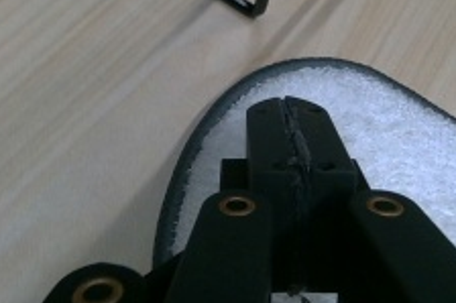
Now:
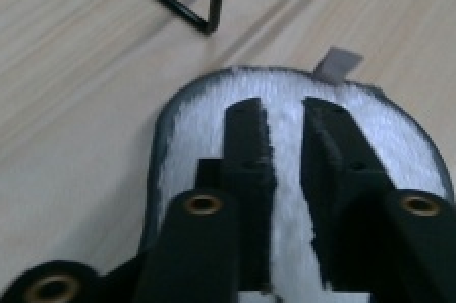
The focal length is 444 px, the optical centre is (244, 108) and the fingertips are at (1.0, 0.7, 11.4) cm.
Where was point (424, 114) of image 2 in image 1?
out of view
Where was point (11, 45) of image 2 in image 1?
[36, 42]
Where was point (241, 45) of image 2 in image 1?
[291, 29]
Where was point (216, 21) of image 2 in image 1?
[265, 2]
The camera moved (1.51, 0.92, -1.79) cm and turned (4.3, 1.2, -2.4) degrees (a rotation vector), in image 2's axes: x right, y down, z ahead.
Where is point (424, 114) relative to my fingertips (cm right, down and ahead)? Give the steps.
Same point in image 1: out of view, so can't triangulate
Depth by eye ≈ 17.0 cm
Right of the camera = (x - centre x) × depth / focal length = (424 - 244) × 17.0 / 444 = 6.9 cm
Down from the camera = (y - centre y) × depth / focal length = (114 - 108) × 17.0 / 444 = 0.2 cm
From the fingertips = (right, down, depth) - fingertips = (6.9, 0.2, 17.0) - (1.0, 0.7, 11.4) = (5.9, -0.5, 5.6) cm
Between the fingers? no
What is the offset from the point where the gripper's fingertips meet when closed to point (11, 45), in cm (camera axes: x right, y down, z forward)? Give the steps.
Same point in image 1: (36, 42)
Lens distortion: small
With the camera's turn undone = (36, 42) rotated by (-4.3, -1.2, 2.4) degrees = (29, 66)
Disparity in y = 66 - 45 = 21 px
Pixels from centre = 66 - 108 = -42 px
Depth = (focal length × move down - pixels from centre × move ahead) / disparity = (444 × 0.92 - (-42) × (-1.79)) / 21 = (408.48 - 75.18) / 21 = 333.3 / 21 = 15.9 cm
Right of the camera = (x - centre x) × depth / focal length = (11 - 244) × 15.9 / 444 = -8.3 cm
Down from the camera = (y - centre y) × depth / focal length = (45 - 108) × 15.9 / 444 = -2.3 cm
From the fingertips = (right, down, depth) - fingertips = (-8.3, -2.3, 15.9) - (1.0, 0.7, 11.4) = (-9.3, -3.0, 4.5) cm
Between the fingers? no
